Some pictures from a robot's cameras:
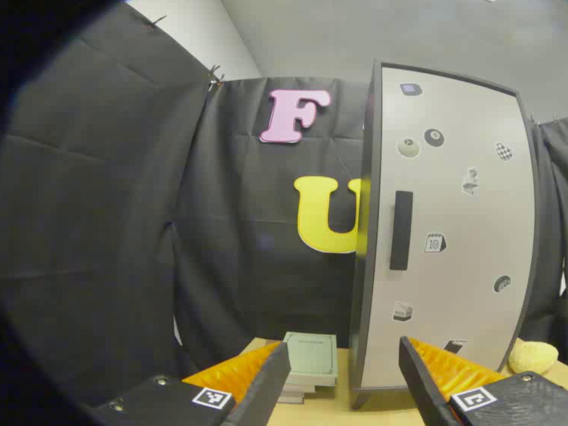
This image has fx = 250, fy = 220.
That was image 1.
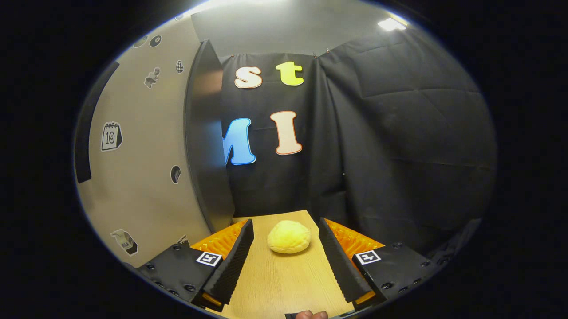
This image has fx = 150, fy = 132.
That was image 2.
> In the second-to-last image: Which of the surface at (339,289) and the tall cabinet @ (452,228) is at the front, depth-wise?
The tall cabinet @ (452,228) is closer.
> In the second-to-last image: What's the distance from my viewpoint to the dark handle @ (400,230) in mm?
Roughly 355 mm from the viewpoint.
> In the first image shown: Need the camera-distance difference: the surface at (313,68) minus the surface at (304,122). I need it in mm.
By about 1182 mm.
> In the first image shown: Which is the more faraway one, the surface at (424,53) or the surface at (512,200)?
The surface at (424,53) is farther.
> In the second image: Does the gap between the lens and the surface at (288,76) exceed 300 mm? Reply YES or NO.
NO
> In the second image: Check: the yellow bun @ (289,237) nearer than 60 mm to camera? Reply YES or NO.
NO
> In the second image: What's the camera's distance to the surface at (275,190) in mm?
Roughly 228 mm.
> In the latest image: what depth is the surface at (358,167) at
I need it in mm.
I'd say 190 mm.
